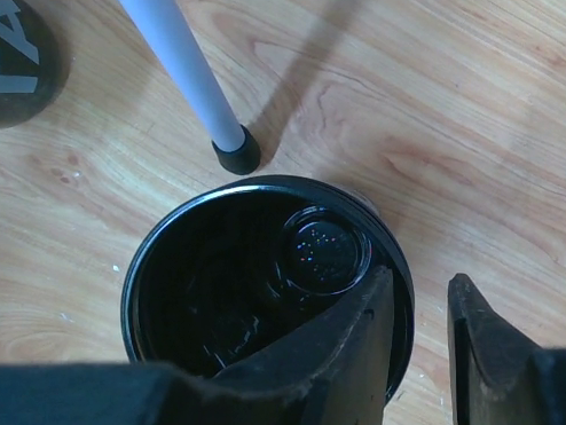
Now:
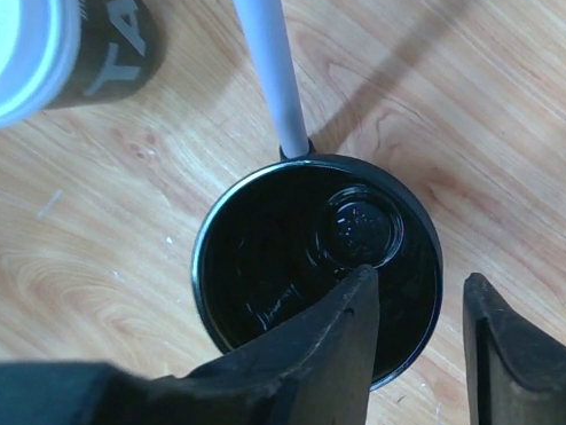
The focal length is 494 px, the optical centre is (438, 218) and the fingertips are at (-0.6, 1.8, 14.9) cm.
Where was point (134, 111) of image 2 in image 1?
[48, 132]
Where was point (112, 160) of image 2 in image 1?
[35, 191]
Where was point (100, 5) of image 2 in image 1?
out of view
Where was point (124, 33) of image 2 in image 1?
[5, 38]
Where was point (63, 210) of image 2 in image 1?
out of view
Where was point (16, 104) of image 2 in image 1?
out of view
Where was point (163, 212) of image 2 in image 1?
[103, 238]
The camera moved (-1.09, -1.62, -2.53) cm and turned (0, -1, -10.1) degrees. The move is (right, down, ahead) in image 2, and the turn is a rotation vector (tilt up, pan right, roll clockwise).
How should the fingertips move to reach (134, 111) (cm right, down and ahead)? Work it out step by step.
Same point in image 1: (48, 132)
Lens distortion: small
With the camera's turn undone = (48, 132) rotated by (0, 1, 10.1) degrees = (82, 68)
Parallax in x = 82 - 134 = -52 px
Pixels from centre = 82 - 438 = -356 px
Depth = (focal length × move right - pixels from centre × move ahead) / parallax = (494 × (-1.09) - (-356) × (-2.53)) / (-52) = (-538.46 - 900.68) / (-52) = -1439.14 / (-52) = 27.7 cm
Right of the camera ≈ -17.3 cm
Down from the camera ≈ -6.1 cm
Offset = (right, down, depth) - fingertips = (-17.3, -6.1, 27.7) - (-0.6, 1.8, 14.9) = (-16.7, -7.9, 12.8) cm
Between the fingers? no
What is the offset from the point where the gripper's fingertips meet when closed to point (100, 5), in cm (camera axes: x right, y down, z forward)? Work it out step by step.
Same point in image 1: out of view, so can't triangulate
Depth ≈ 20.2 cm
Right of the camera ≈ -14.0 cm
Down from the camera ≈ -8.9 cm
Offset = (right, down, depth) - fingertips = (-14.0, -8.9, 20.2) - (-0.6, 1.8, 14.9) = (-13.4, -10.7, 5.3) cm
Between the fingers? no
